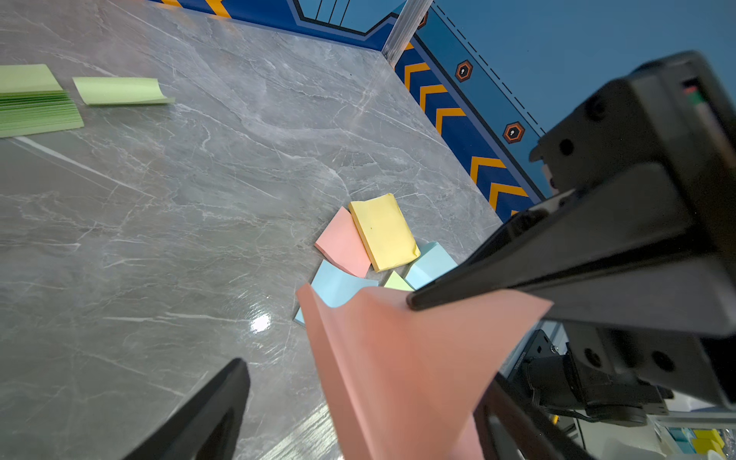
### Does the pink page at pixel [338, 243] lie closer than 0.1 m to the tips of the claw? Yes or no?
No

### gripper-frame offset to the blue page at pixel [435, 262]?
Right 0.111 m; down 0.127 m; forward 0.251 m

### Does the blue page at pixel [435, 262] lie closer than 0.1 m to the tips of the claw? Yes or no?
No

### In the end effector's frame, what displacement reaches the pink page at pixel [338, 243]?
Left 0.028 m; down 0.085 m; forward 0.231 m

